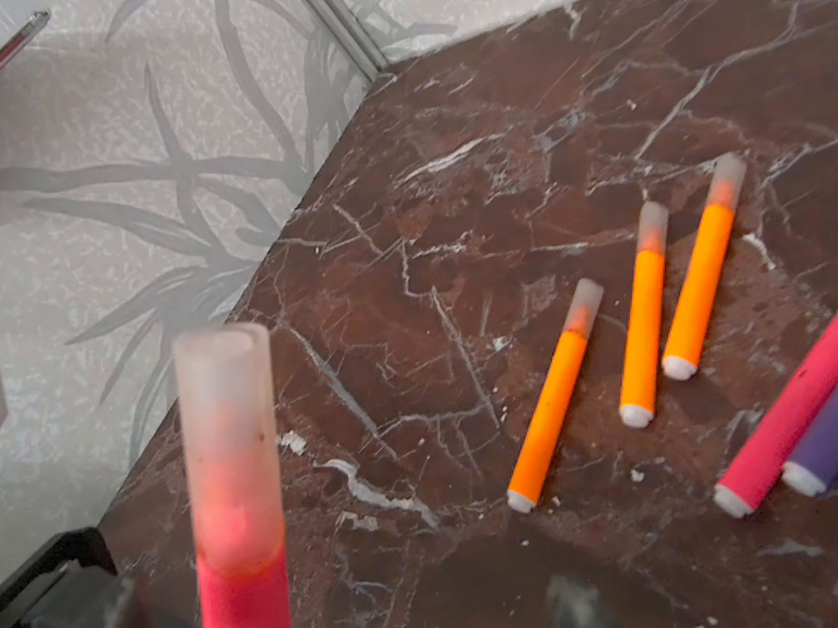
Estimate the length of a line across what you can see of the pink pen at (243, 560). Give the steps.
Physical span ≈ 1.4 cm
Opposite edges: (197, 565), (284, 557)
Span in the image = sqrt((284 - 197)^2 + (565 - 557)^2) = 87 px
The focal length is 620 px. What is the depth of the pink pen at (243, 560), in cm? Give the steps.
Depth = focal length * physical span / span in the image = 620 * 1.4 / 87 = 10.0 cm
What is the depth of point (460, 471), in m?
0.373
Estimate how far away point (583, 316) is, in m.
0.369
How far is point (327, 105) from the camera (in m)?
0.859
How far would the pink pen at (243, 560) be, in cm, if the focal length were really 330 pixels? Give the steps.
Depth = focal length * physical span / span in the image = 330 * 1.4 / 87 = 5.3 cm
